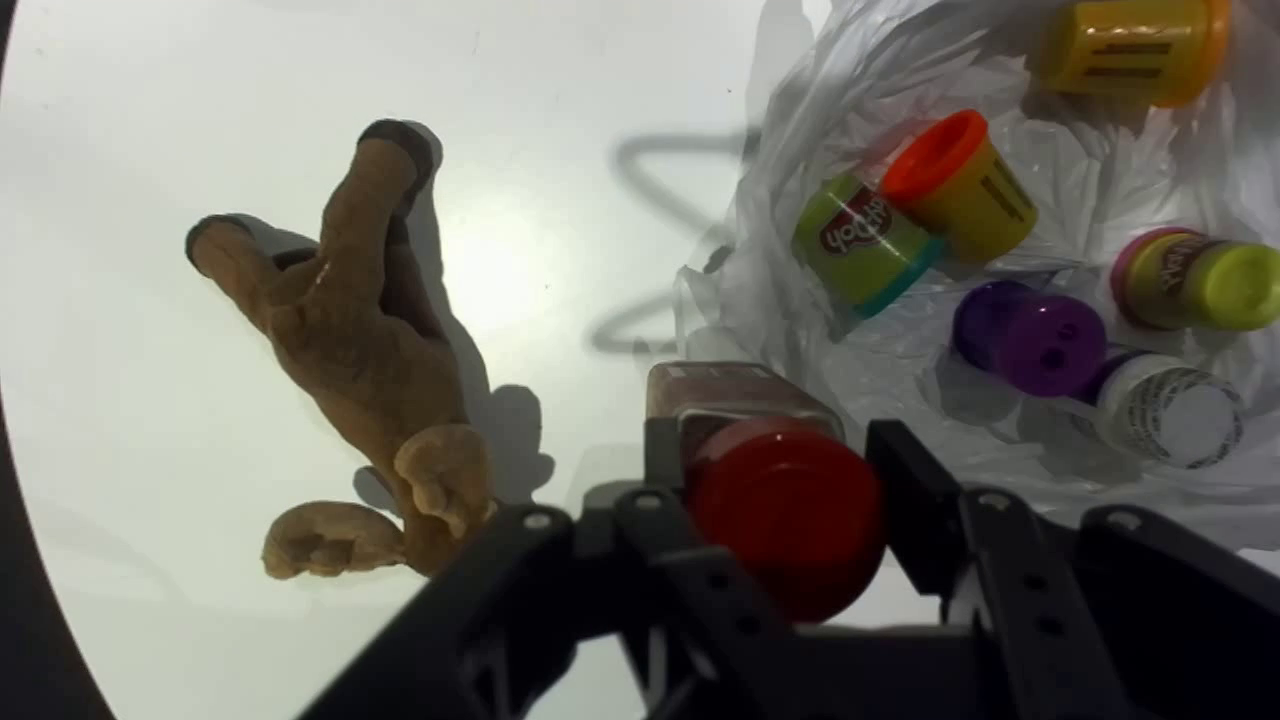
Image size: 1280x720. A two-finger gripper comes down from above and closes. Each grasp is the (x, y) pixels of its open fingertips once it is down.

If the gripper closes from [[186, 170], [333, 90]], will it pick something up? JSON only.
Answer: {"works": false, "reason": "misses"}

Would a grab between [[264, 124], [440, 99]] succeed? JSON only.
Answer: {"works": false, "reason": "slips"}

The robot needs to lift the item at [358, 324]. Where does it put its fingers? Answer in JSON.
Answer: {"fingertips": [[316, 458], [498, 420]]}

